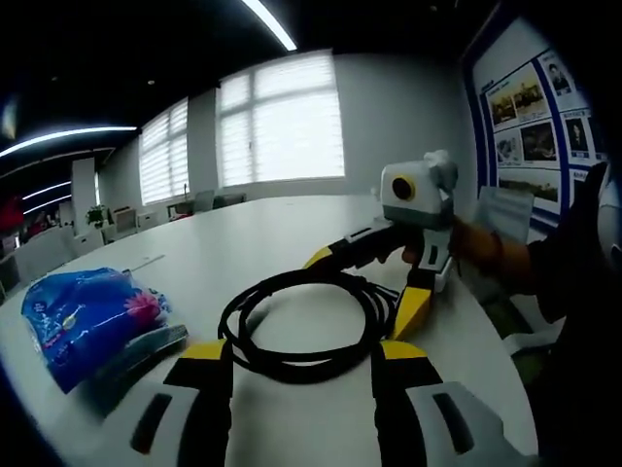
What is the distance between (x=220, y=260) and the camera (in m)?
0.35

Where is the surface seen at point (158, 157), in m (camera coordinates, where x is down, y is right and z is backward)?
(-1.746, -2.867, -2.950)

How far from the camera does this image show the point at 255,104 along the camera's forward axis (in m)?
2.17

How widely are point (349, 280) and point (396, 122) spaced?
7.400 ft

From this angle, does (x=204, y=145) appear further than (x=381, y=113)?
Yes

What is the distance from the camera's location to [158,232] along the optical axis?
721 mm

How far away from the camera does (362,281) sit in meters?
0.20

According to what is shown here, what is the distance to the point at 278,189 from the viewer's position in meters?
2.43

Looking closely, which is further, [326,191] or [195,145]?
[195,145]

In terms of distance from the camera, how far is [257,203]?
1368 millimetres

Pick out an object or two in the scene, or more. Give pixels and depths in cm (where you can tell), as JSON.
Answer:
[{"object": "blue bag", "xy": [86, 321]}, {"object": "white table", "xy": [243, 238], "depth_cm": 48.3}]

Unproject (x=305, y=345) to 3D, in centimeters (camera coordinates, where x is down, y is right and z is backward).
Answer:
(7.9, -0.1, -15.2)

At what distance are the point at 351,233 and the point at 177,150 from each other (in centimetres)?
381.0

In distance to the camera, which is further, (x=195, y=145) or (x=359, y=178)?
(x=195, y=145)

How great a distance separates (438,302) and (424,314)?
0.07 meters

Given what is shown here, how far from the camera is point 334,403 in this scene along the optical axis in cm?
9.9

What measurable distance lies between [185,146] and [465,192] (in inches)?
159.87

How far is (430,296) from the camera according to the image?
13.1 centimetres
